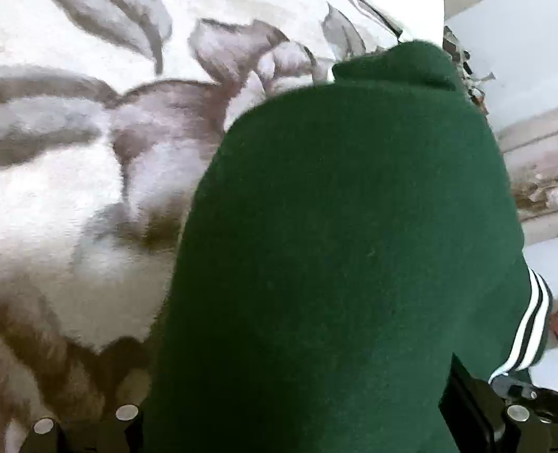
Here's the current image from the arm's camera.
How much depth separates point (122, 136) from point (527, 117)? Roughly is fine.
Roughly 980 mm.
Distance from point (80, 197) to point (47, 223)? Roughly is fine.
Roughly 28 mm.
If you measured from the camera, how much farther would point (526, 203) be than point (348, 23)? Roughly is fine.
Roughly 443 mm.
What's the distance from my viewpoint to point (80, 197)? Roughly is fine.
Roughly 183 mm.
